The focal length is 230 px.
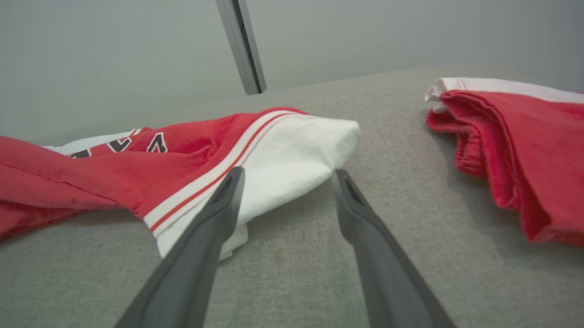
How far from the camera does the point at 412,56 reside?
23.01 inches

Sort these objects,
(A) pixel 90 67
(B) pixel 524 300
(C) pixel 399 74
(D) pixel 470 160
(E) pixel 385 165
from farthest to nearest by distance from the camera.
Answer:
(A) pixel 90 67 > (C) pixel 399 74 > (E) pixel 385 165 > (D) pixel 470 160 > (B) pixel 524 300

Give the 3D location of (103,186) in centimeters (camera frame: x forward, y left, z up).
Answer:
(15.9, 13.5, -1.8)

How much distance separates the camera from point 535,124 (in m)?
0.12

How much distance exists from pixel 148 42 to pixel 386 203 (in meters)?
0.68

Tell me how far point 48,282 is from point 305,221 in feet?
0.61

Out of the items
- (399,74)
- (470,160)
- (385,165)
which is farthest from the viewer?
(399,74)

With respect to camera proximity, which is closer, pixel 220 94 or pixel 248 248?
pixel 248 248

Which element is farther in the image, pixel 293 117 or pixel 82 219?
pixel 82 219

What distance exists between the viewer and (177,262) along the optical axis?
0.06 m

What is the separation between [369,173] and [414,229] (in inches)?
2.03

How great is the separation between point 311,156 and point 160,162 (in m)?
0.12

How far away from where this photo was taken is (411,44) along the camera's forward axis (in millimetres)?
567

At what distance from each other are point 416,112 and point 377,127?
0.05 m

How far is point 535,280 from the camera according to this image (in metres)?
0.11

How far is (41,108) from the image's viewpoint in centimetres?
66.3

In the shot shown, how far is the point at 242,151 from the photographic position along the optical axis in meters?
0.16

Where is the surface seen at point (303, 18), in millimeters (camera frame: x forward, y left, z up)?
(539, -31, 348)

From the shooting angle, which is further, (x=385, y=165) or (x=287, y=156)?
(x=385, y=165)

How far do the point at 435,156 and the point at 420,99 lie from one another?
0.334 feet

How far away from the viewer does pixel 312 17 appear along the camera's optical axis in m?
0.54

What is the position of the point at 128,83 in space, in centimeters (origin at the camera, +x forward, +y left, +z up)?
(62.0, 45.7, 22.2)

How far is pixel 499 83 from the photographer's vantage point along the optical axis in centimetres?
17.9
